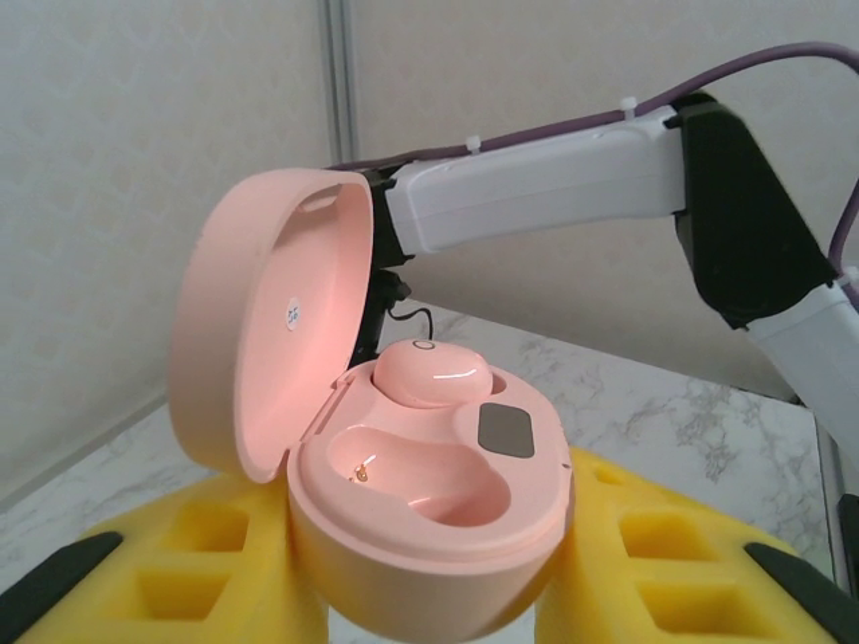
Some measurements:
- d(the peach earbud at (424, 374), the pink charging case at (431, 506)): 2 cm
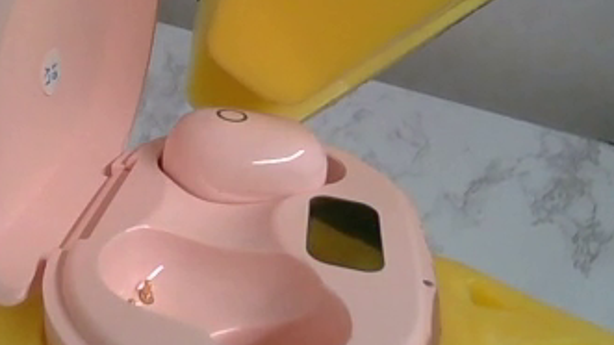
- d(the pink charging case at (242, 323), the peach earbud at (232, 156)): 2 cm
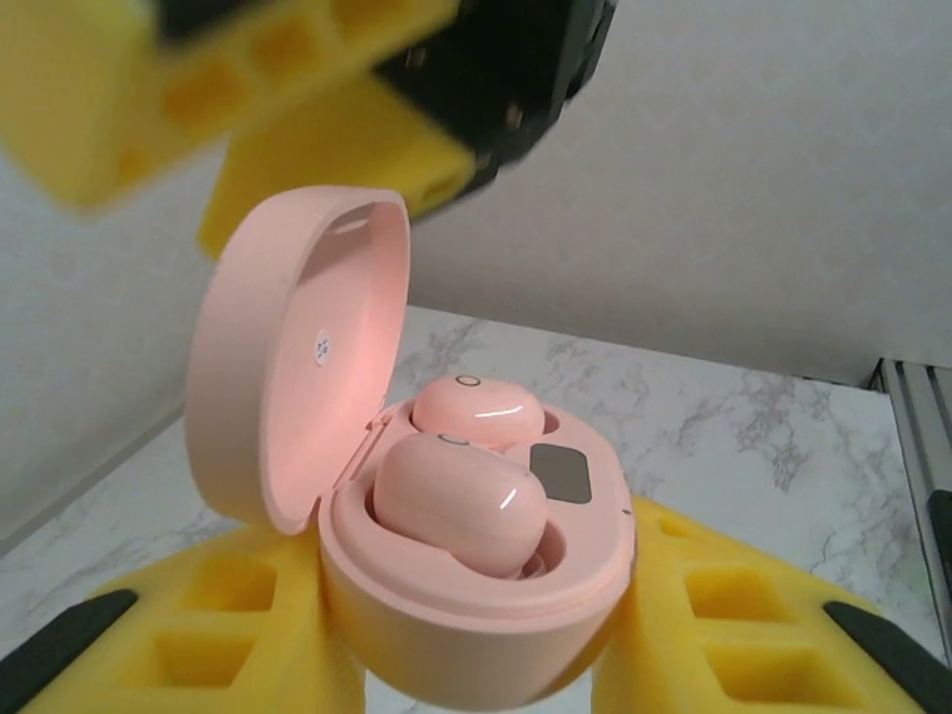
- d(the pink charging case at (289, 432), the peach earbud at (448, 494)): 2 cm
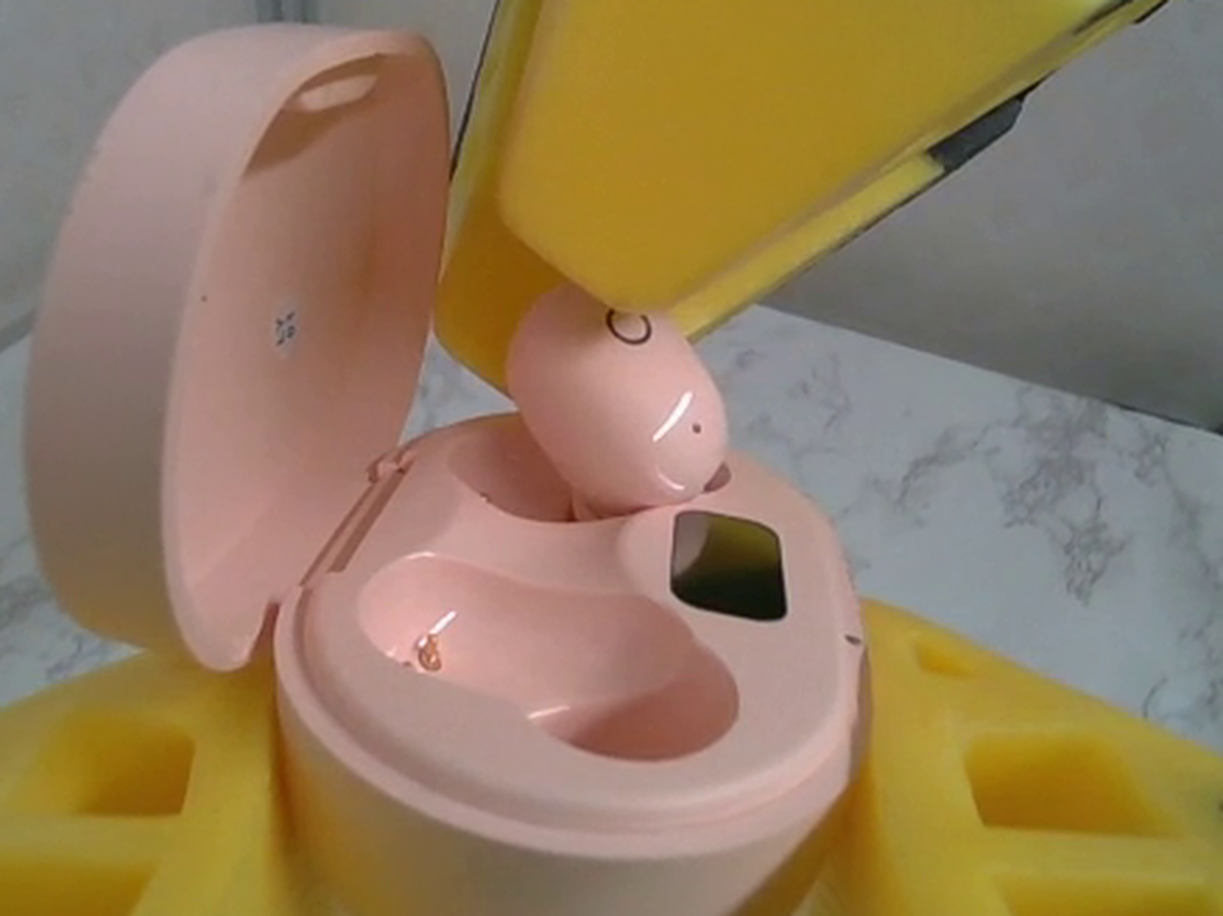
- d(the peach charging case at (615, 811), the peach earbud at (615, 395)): 3 cm
